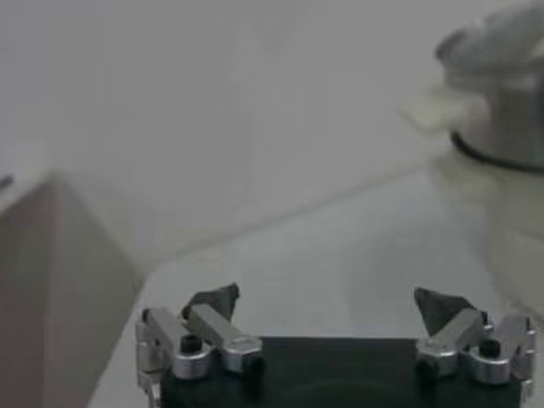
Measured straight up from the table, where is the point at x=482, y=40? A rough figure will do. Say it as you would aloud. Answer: Eight inches.
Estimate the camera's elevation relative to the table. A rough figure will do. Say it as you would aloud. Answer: Twelve inches.
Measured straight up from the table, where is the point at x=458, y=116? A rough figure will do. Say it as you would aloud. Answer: Seven inches.
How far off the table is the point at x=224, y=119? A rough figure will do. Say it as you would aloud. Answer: Seven inches.
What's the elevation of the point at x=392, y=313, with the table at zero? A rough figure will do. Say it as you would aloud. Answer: Zero inches.
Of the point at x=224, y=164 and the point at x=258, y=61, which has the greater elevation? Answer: The point at x=258, y=61.
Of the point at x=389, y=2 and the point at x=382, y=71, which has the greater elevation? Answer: The point at x=389, y=2.
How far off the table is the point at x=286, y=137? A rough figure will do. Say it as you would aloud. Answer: Five inches.
